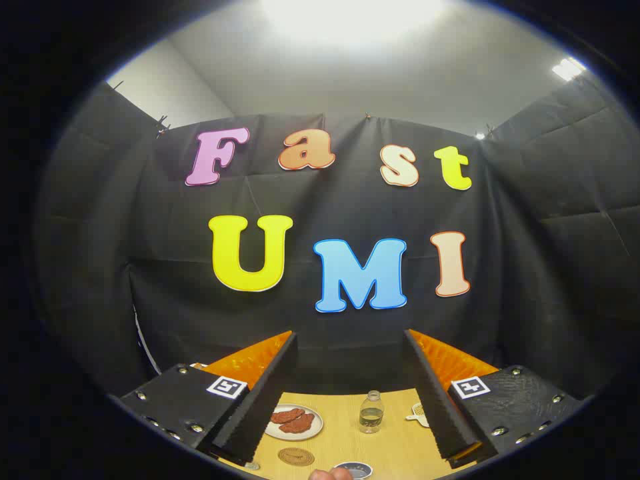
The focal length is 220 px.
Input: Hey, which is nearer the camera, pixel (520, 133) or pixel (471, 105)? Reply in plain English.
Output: Pixel (520, 133) is the nearer one.
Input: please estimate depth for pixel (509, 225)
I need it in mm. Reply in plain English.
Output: Estimated at 695 mm.
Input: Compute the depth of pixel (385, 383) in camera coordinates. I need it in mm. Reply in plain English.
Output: The camera is 670 mm from pixel (385, 383).
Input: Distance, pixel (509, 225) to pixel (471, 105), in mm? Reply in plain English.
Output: Somewhere around 1715 mm.
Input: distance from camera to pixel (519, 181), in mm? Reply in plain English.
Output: The camera is 618 mm from pixel (519, 181).
